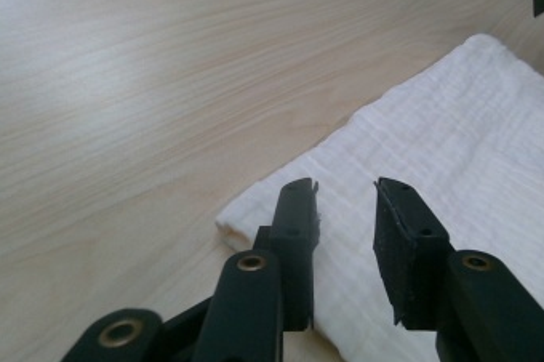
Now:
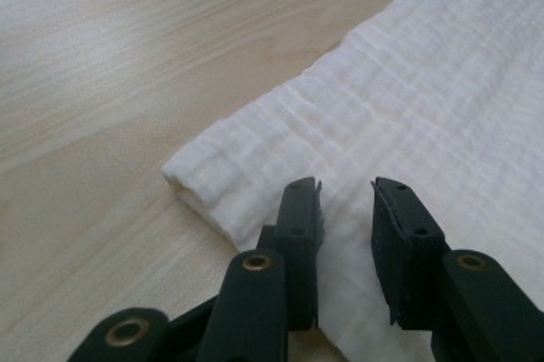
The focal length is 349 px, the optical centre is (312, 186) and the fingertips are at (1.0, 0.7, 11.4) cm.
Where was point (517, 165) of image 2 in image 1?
[481, 227]
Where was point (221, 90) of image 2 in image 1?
[254, 155]
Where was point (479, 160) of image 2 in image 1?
[453, 222]
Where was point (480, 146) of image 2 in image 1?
[454, 210]
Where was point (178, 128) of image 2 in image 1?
[221, 186]
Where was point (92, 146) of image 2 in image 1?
[154, 197]
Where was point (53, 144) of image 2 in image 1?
[123, 195]
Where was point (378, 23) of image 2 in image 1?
[378, 107]
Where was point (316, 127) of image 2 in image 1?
[330, 188]
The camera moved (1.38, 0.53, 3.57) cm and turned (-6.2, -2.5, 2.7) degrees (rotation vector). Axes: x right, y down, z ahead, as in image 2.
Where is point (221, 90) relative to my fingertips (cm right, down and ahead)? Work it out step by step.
Match in image 1: (254, 155)
Lens distortion: small
Corrected for the turn = (254, 155) rotated by (6.2, 2.5, -2.7) degrees = (266, 119)
Parallax in x = 266 − 221 = 45 px
Pixels from centre = 266 − 312 = -46 px
Depth = (focal length × move right − pixels from centre × move ahead) ÷ parallax = (349 × 1.38 − (-46) × 3.57) ÷ 45 = (481.62 − (-164.22)) ÷ 45 = 645.84 ÷ 45 = 14.4 cm
Right of the camera = (x − centre x) × depth ÷ focal length = (221 − 312) × 14.4 ÷ 349 = -3.8 cm
Down from the camera = (y − centre y) × depth ÷ focal length = (90 − 186) × 14.4 ÷ 349 = -4.0 cm
From the fingertips = (right, down, depth) − fingertips = (-3.8, -4.0, 14.4) − (1.0, 0.7, 11.4) = (-4.8, -4.7, 3.0) cm
Between the fingers? no
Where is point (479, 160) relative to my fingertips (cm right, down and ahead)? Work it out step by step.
Match in image 1: (453, 222)
Lens distortion: small
Corrected for the turn = (453, 222) rotated by (6.2, 2.5, -2.7) degrees = (471, 177)
Parallax in y = 177 − 160 = 17 px
Pixels from centre = 177 − 186 = -9 px
Depth = (focal length × move down − pixels from centre × move ahead) ÷ parallax = (349 × 0.53 − (-9) × 3.57) ÷ 17 = (184.97 − (-32.13)) ÷ 17 = 217.1 ÷ 17 = 12.8 cm
Right of the camera = (x − centre x) × depth ÷ focal length = (479 − 312) × 12.8 ÷ 349 = 6.1 cm
Down from the camera = (y − centre y) × depth ÷ focal length = (160 − 186) × 12.8 ÷ 349 = -1.0 cm
From the fingertips = (right, down, depth) − fingertips = (6.1, -1.0, 12.8) − (1.0, 0.7, 11.4) = (5.1, -1.7, 1.4) cm
Between the fingers? no
